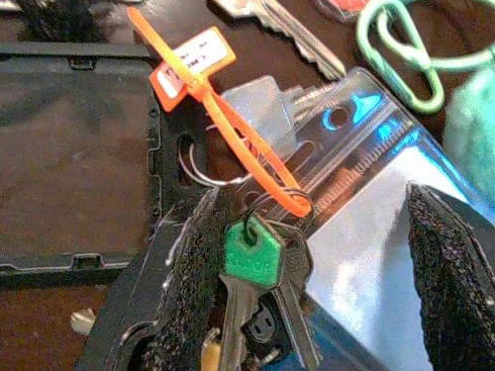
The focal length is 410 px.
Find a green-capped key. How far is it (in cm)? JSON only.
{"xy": [251, 261], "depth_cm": 10.9}
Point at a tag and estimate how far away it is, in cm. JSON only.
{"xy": [205, 54], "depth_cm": 12.5}
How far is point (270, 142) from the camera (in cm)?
13.1
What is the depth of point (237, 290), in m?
0.11
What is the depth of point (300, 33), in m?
0.15
